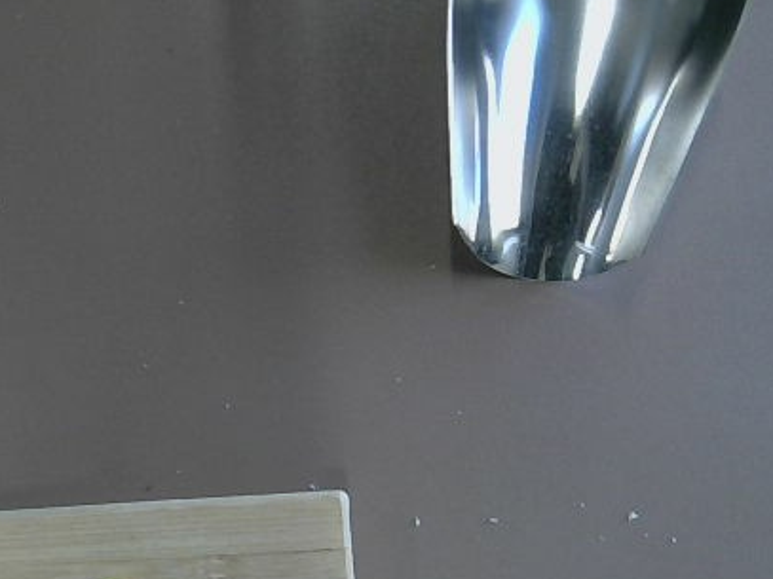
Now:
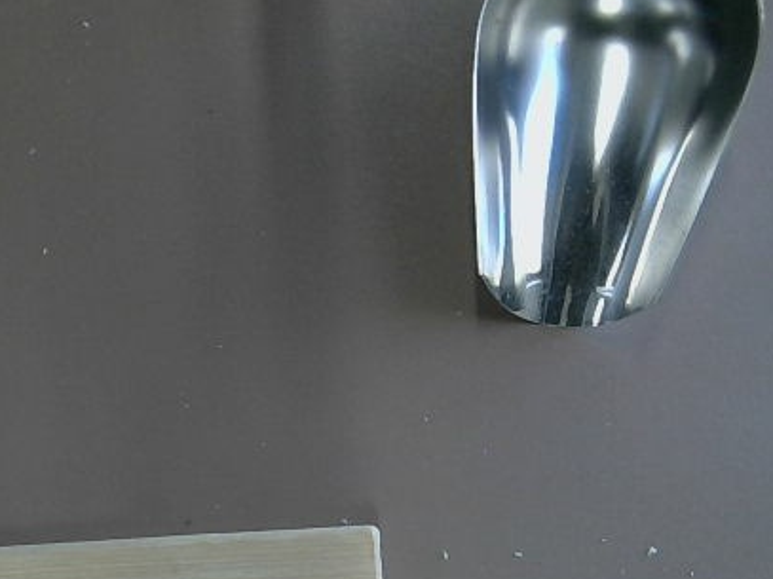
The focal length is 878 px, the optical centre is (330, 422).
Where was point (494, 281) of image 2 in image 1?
[470, 233]
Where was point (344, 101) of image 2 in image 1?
[312, 40]
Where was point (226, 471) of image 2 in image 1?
[188, 434]
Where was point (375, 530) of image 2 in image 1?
[343, 495]
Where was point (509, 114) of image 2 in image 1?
[487, 53]
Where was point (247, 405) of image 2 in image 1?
[210, 364]
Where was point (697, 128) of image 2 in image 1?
[687, 65]
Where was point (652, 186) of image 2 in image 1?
[637, 131]
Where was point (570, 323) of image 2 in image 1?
[550, 278]
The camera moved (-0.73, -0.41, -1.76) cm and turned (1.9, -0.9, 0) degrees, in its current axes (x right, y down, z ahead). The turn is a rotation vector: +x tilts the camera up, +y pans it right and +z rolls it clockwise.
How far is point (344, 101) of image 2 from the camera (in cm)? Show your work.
Match in image 1: (312, 40)
Lens distortion: small
With the camera's turn undone = (312, 40) rotated by (-1.9, 0.9, 0) degrees = (326, 74)
Shift in y = 74 - 101 = -27 px
Pixels from centre = 74 - 422 = -348 px
Depth = (focal length * move down - pixels from centre * move ahead) / shift = (878 * (-0.41) - (-348) * (-1.76)) / (-27) = (-359.98 - 612.48) / (-27) = -972.46 / (-27) = 36.0 cm
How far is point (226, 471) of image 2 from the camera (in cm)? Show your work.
Match in image 1: (188, 434)
Lens distortion: small
With the camera's turn undone = (188, 434) rotated by (-1.9, 0.9, 0) degrees = (202, 463)
Shift in x = 202 - 226 = -24 px
Pixels from centre = 202 - 330 = -128 px
Depth = (focal length * move right - pixels from centre * move ahead) / shift = (878 * (-0.73) - (-128) * (-1.76)) / (-24) = (-640.94 - 225.28) / (-24) = -866.22 / (-24) = 36.1 cm
